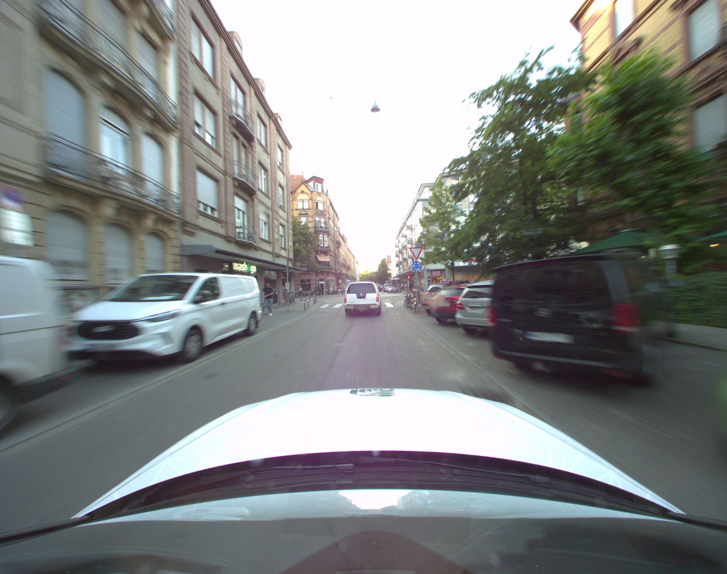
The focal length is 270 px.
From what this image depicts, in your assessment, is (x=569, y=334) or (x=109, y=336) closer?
(x=569, y=334)

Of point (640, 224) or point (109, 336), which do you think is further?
point (640, 224)

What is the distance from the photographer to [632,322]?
10.8ft

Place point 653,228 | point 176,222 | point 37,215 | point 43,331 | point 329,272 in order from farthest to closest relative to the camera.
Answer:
point 329,272, point 176,222, point 653,228, point 37,215, point 43,331

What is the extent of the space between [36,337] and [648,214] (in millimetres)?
14003

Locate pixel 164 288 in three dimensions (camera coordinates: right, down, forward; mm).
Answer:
(-5375, 88, 7157)

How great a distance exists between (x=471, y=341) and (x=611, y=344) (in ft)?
12.0

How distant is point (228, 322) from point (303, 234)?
37.3 m

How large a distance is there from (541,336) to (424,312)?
10.6 m

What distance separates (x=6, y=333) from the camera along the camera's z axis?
2826 mm

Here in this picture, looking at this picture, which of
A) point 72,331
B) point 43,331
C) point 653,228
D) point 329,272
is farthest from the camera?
point 329,272

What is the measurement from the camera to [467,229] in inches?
599

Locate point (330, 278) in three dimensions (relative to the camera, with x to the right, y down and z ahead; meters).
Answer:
(-7.12, -1.24, 51.32)

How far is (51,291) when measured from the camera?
3.29m

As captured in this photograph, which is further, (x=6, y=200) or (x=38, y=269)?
(x=6, y=200)

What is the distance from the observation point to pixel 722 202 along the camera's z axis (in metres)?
9.56

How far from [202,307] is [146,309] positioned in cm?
105

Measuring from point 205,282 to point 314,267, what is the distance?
38878 millimetres

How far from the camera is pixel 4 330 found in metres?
2.81

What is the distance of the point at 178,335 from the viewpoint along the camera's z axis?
5.29 metres

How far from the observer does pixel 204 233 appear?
42.2 feet

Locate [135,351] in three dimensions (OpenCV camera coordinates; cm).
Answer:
(-418, 118, 488)

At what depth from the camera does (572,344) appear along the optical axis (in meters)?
3.69
